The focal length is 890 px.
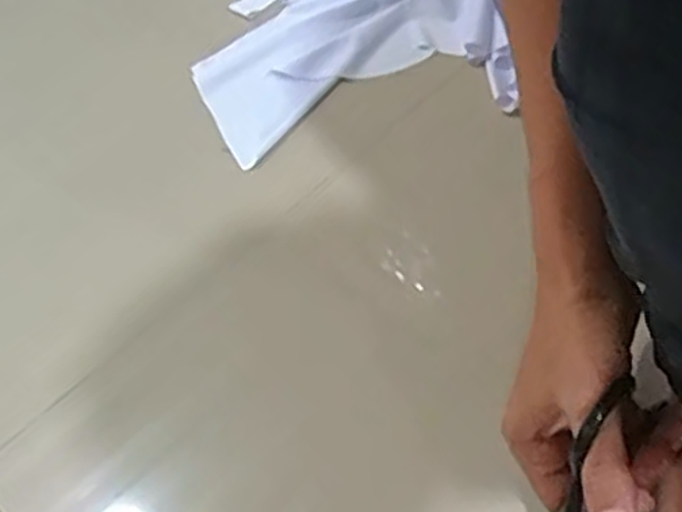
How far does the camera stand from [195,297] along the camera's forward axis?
0.65 metres

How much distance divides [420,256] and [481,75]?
16.1 centimetres

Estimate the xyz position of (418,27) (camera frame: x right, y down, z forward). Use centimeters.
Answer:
(6.8, -19.8, 75.5)

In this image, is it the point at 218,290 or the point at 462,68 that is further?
the point at 462,68

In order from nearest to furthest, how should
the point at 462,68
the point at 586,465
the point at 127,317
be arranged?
1. the point at 586,465
2. the point at 127,317
3. the point at 462,68

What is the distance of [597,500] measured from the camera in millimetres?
407

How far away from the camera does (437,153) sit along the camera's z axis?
68.8 cm

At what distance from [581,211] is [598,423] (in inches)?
4.24

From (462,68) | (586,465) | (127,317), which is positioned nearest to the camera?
(586,465)

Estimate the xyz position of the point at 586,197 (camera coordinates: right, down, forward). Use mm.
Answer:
(128, -31, 449)

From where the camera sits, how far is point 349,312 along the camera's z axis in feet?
2.19

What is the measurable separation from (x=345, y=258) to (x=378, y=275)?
2.8 centimetres

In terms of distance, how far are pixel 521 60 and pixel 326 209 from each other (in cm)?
25.9

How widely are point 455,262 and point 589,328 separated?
0.817 feet

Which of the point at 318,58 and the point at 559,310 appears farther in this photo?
the point at 318,58

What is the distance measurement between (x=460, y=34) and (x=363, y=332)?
0.873 feet

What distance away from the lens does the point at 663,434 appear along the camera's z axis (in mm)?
463

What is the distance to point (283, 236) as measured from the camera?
2.199 ft

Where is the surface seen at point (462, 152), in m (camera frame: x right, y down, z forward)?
(0.096, -0.082, 0.688)

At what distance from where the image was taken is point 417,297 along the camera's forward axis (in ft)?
2.21

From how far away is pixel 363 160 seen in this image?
68.8 centimetres

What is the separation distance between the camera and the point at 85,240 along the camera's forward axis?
2.10 metres

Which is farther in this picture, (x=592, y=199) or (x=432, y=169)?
(x=432, y=169)
